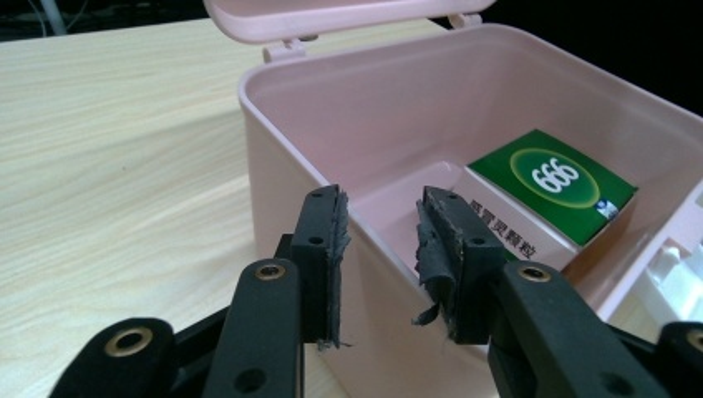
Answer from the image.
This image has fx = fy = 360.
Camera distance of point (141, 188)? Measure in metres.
0.263
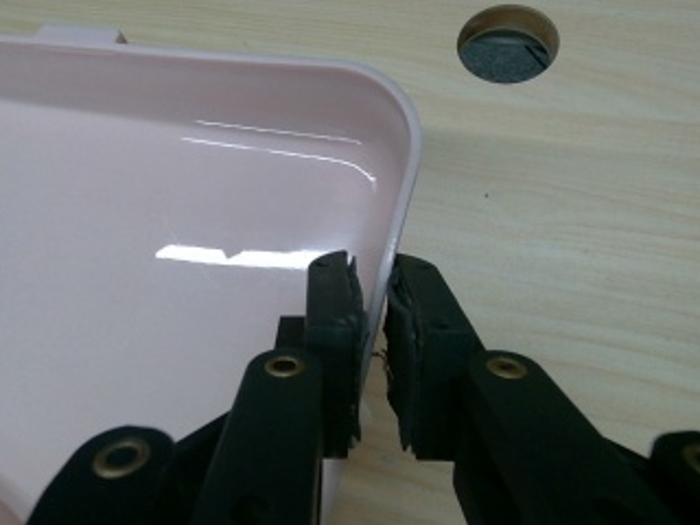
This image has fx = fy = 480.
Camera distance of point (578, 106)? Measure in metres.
0.230
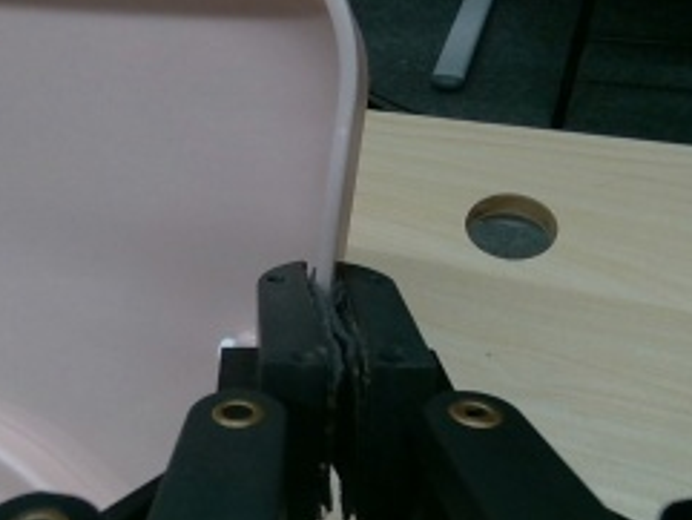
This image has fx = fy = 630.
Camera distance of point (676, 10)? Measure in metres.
1.511
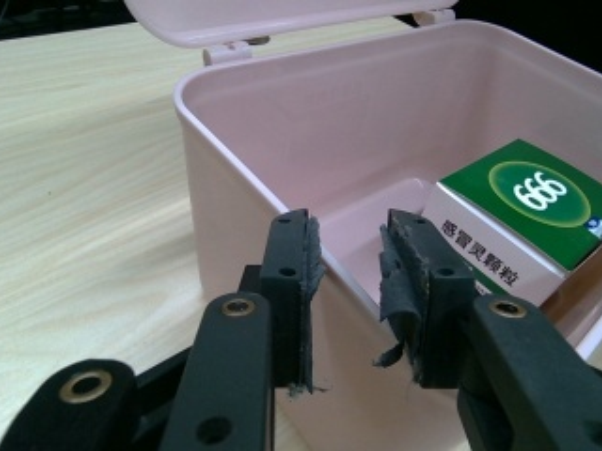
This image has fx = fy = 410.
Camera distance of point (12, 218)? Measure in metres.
0.258
